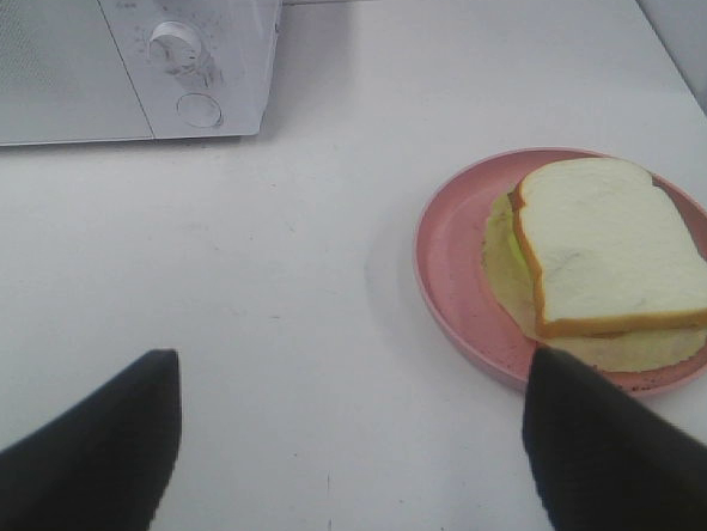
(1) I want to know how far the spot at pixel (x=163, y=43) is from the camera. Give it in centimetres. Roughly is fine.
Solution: Approximately 42 cm
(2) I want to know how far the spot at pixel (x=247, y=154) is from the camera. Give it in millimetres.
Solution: Approximately 526 mm
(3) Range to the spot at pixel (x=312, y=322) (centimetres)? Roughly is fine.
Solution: Approximately 42 cm
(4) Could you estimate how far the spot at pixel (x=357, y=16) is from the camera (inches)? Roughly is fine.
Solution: Approximately 26 in
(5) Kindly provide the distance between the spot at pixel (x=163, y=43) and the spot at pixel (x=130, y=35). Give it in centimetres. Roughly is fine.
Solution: Approximately 3 cm
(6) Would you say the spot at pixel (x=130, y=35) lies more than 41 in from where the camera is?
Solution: Nope
